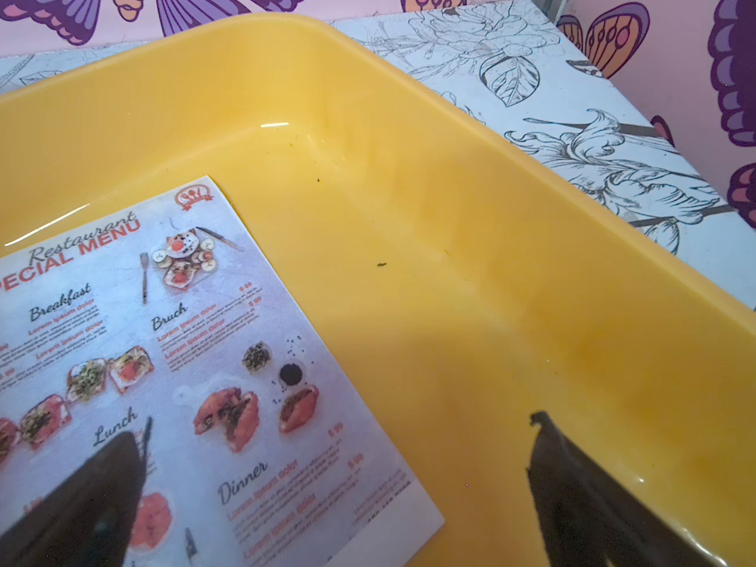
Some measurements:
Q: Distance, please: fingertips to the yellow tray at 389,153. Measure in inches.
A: Approx. 6.1in.
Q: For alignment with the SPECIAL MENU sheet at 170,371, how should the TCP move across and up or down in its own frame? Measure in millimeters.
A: 73mm to the left / 43mm down.
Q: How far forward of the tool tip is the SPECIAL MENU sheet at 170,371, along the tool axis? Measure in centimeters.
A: Approx. 6.7cm.
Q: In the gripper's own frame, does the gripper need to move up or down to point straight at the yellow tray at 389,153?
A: Up.
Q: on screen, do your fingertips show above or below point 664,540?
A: Above.
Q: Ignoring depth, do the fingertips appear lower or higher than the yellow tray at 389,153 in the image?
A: Lower.
